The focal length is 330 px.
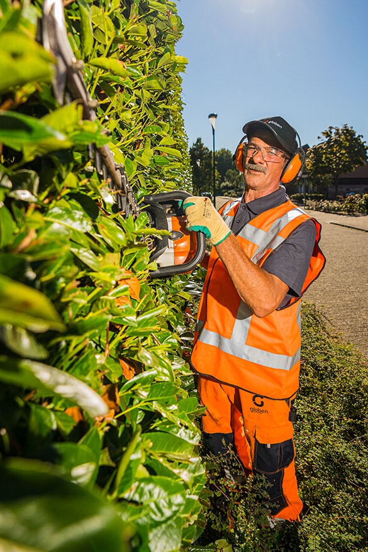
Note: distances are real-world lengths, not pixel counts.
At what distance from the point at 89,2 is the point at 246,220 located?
1.99 meters

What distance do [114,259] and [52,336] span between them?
1.22ft

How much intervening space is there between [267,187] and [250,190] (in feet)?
0.50

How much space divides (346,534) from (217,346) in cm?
143

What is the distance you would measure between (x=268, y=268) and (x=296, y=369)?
0.87 m

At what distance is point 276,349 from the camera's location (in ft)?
7.65

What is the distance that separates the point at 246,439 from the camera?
2601mm

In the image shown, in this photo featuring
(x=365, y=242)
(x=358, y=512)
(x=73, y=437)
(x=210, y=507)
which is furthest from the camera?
(x=365, y=242)

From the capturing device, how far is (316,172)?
1441 inches

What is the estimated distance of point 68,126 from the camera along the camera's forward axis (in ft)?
1.75

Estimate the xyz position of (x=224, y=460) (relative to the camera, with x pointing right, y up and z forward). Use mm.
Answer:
(304, -1336, 2476)

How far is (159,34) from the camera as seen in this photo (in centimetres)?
207

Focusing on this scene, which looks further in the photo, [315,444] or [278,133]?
[315,444]

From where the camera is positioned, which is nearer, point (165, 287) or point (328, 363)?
point (165, 287)

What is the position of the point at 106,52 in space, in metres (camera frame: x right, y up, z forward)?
(-0.23, 0.67, 0.96)

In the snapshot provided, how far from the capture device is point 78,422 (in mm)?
733

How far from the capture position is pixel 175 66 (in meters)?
2.43

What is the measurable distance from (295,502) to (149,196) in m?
2.37

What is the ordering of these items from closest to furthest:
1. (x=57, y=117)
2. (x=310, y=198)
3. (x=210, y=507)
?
(x=57, y=117), (x=210, y=507), (x=310, y=198)

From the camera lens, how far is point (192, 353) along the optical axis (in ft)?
8.77

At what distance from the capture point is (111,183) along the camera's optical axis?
102 centimetres

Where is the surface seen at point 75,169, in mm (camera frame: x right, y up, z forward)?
(-265, 264, 810)

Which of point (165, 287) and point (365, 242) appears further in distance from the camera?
point (365, 242)
